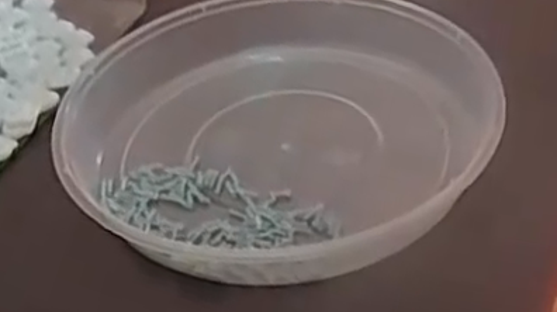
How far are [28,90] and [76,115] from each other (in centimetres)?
9.6

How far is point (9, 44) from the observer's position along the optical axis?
1.964ft

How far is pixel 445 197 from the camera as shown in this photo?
39.0 cm

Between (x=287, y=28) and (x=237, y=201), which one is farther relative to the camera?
(x=287, y=28)

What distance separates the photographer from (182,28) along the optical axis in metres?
0.55

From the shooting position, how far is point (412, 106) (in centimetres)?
50.2

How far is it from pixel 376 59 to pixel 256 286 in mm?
197

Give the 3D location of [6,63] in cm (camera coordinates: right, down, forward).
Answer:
(-18.0, -6.1, 58.0)

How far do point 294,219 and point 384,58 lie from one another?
149 millimetres

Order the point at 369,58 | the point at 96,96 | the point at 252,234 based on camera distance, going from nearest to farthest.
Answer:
1. the point at 252,234
2. the point at 96,96
3. the point at 369,58

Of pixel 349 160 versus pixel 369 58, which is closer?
pixel 349 160

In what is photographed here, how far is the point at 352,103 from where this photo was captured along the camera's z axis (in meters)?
0.52

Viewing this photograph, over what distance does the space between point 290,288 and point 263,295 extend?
0.042 feet

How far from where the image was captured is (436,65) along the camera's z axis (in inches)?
19.92

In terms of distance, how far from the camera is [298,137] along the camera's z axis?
492 millimetres

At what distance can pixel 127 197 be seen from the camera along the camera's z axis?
0.46 m

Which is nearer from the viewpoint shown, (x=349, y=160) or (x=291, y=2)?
(x=349, y=160)

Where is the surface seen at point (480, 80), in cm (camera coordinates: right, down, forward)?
(11.2, -4.2, 47.1)

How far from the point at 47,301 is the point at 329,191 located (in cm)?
15.1

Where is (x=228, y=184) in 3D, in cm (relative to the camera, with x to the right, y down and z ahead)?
(-2.7, 1.6, 46.3)

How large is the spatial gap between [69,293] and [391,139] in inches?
7.79

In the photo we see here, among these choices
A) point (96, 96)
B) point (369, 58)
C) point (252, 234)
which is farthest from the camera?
point (369, 58)

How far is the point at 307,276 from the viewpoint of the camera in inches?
15.85
